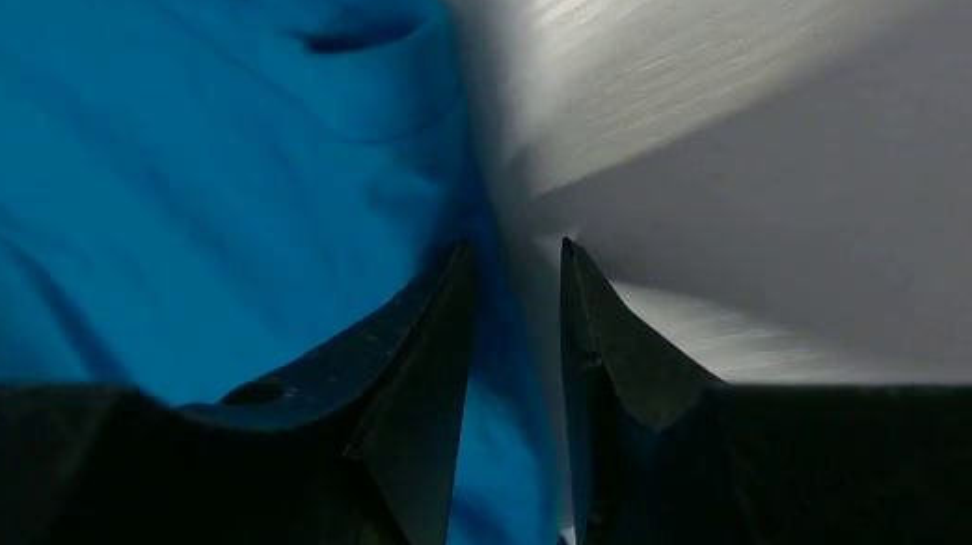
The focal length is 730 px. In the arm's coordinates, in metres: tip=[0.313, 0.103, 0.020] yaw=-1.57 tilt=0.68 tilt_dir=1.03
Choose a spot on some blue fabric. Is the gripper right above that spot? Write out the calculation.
Blue fabric: at (155, 99)
Spot straight below the gripper: (542, 237)
Gap right in the picture: about -0.127 m
Gap up in the picture: about 0.003 m
Picture right, in the arm's axes = (cos(yaw), sin(yaw)) = (cos(-1.57), sin(-1.57)) = (0.001, -1.000)
Picture up, in the arm's axes = (-sin(yaw), cos(yaw)) = (1.000, 0.001)
Move = gap right * picture right + gap up * picture up = -0.127 * (0.001, -1.000) + 0.003 * (1.000, 0.001) = (0.003, 0.127) m
New position = tip + move = (0.313, 0.103) + (0.003, 0.127) = (0.316, 0.230) m
Distance to move = sqrt(0.003^2 + 0.127^2) = 0.127 m
Lined up (within 0.02 m)? 0.127 >= 0.02, so no
